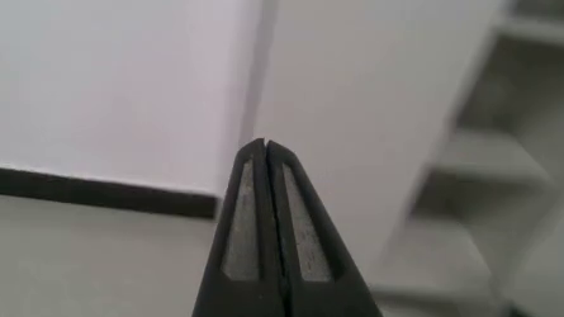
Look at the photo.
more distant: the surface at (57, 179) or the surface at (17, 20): the surface at (57, 179)
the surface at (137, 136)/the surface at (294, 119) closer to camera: the surface at (294, 119)
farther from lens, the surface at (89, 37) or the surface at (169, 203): the surface at (169, 203)
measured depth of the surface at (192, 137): 87.0 cm
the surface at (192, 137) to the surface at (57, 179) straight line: 32.3 cm
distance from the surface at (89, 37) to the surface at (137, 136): 22.0 cm
